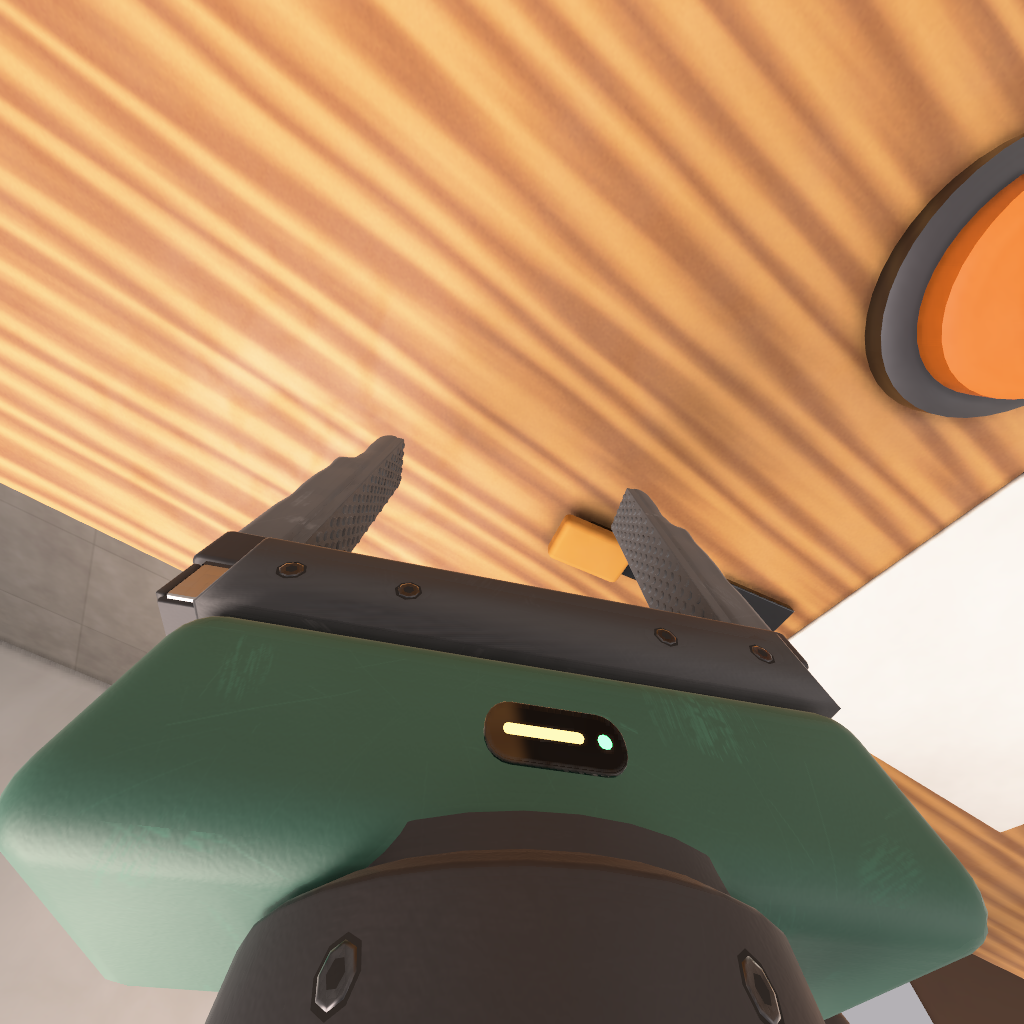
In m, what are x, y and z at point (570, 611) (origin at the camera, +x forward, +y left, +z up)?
(0.073, -0.012, -0.020)

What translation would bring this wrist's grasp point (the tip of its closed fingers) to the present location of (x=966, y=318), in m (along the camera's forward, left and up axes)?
(-0.027, -0.194, 0.070)

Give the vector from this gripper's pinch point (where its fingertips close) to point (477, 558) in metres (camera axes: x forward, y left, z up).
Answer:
(0.078, 0.025, -0.046)

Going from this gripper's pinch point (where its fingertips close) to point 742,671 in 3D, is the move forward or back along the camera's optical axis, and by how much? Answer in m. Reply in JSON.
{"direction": "back", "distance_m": 0.116}

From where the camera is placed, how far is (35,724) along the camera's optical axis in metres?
1.413

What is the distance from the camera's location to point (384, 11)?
150 millimetres

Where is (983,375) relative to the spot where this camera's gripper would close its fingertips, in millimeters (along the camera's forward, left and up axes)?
(-18, -213, 49)

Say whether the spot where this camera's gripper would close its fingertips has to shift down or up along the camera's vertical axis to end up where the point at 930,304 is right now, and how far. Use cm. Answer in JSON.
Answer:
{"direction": "up", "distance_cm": 8.0}

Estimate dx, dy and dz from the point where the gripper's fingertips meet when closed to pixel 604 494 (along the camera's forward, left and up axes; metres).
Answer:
(0.051, -0.058, -0.002)

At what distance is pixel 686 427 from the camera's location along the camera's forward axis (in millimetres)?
215

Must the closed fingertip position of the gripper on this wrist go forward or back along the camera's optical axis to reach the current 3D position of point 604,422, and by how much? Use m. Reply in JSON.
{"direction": "forward", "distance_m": 0.031}

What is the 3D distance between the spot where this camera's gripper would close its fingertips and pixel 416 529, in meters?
0.100

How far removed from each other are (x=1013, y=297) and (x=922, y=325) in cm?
2.6

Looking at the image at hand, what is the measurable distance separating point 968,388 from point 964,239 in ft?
0.210

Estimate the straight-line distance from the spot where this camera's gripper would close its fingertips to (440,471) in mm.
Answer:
70

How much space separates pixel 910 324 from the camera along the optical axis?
17.4 cm

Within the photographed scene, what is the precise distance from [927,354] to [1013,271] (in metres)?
0.035

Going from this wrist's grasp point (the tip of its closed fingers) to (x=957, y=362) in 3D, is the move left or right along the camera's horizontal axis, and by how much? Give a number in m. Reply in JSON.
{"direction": "right", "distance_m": 0.201}

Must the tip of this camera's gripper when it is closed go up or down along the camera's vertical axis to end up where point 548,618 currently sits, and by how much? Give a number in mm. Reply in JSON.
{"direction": "down", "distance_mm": 33}

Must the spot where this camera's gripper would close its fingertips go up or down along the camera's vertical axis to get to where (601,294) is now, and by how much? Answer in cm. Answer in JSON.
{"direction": "up", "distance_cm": 9.8}
